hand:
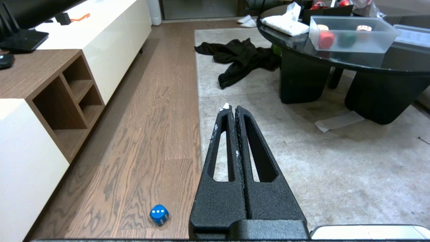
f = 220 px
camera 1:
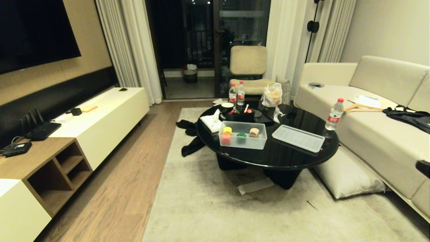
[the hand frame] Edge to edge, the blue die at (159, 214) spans 0.07 m.
